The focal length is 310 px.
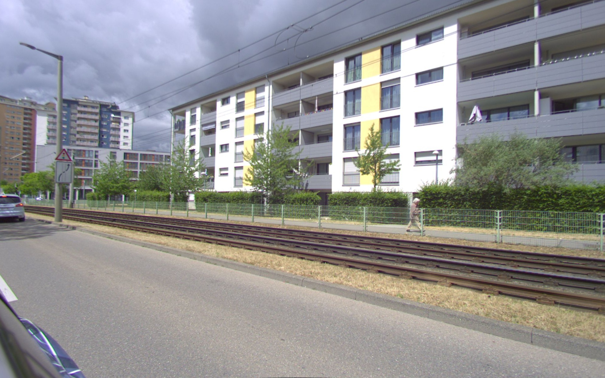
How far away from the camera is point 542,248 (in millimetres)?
9336

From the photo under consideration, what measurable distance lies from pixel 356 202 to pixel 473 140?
7.29 meters

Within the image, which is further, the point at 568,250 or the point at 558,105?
the point at 558,105

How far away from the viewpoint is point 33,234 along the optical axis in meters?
12.0

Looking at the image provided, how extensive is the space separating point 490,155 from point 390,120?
882 cm

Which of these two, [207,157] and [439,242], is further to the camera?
[207,157]

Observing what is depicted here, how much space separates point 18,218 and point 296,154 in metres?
18.2

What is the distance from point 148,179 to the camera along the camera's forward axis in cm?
5260

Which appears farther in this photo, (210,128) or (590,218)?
(210,128)

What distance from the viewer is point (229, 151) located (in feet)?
119

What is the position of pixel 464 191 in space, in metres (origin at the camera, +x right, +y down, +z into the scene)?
(8.43, 0.15, 15.88)

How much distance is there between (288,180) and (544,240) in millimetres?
17897

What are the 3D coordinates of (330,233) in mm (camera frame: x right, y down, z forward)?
(1357, 1875, 13178)

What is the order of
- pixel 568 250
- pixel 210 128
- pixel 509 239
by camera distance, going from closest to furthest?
1. pixel 568 250
2. pixel 509 239
3. pixel 210 128

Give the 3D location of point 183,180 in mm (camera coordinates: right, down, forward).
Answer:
(-12376, -747, 33924)

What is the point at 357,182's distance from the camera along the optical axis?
25.2 m

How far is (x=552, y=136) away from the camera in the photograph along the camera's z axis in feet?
56.1

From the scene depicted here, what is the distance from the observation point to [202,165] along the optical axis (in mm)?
35144

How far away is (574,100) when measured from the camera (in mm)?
19695

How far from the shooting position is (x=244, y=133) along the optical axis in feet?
113

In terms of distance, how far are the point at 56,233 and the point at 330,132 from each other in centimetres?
2244

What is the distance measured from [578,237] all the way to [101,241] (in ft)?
53.2

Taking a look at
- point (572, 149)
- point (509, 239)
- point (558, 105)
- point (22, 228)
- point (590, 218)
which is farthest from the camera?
point (558, 105)
